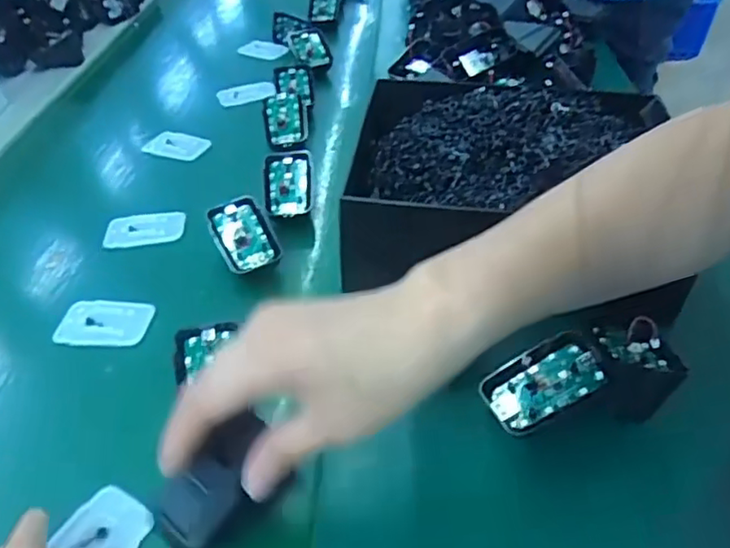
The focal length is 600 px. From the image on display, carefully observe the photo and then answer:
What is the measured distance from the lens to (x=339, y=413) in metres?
0.25

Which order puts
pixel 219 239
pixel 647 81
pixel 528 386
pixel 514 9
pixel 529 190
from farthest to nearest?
pixel 647 81, pixel 514 9, pixel 219 239, pixel 529 190, pixel 528 386

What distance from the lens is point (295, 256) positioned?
1.606ft

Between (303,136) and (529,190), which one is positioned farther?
(303,136)

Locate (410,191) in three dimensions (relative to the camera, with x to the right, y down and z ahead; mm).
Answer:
(32, -58, 428)

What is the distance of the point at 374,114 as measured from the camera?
1.661ft

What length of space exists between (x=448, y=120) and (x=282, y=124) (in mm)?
210

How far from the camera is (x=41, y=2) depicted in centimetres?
86.7

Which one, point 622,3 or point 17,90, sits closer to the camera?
point 17,90

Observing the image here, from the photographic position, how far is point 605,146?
0.44 m

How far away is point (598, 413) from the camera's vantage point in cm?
35.2

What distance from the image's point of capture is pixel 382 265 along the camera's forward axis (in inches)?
16.40

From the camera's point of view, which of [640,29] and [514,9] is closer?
[514,9]

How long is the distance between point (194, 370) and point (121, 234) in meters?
0.21

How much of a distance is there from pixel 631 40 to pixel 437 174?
26.90 inches

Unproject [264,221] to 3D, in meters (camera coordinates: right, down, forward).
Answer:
(-0.081, -0.043, 0.482)

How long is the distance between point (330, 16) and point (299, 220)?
0.50 metres

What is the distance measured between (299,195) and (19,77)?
504 mm

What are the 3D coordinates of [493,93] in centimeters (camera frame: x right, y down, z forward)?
(10.3, -14.5, 49.6)

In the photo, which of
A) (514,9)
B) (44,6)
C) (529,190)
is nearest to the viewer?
(529,190)

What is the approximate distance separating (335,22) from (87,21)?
1.258ft

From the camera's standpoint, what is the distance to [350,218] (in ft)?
1.30

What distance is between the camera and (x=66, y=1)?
0.90 meters
